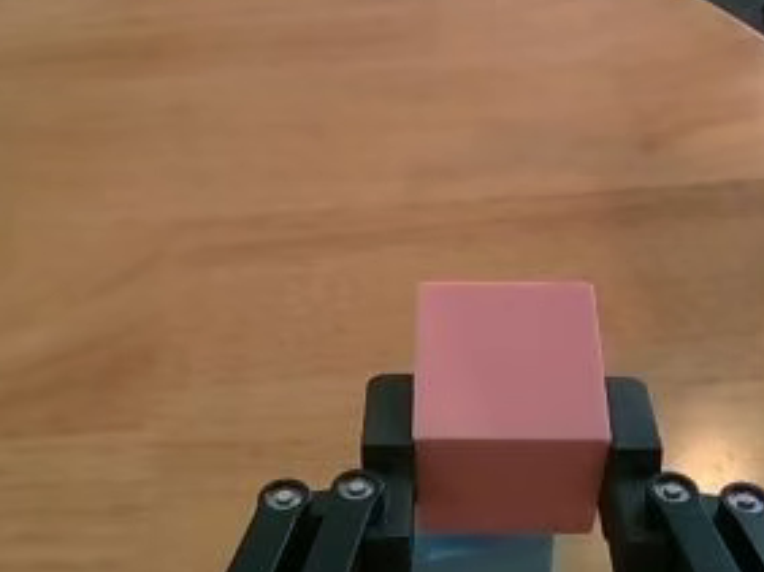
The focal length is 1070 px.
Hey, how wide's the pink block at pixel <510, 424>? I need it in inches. 1.1 inches
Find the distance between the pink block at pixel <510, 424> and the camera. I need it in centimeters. 15.3 centimeters
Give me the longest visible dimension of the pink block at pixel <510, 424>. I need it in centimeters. 3.9 centimeters
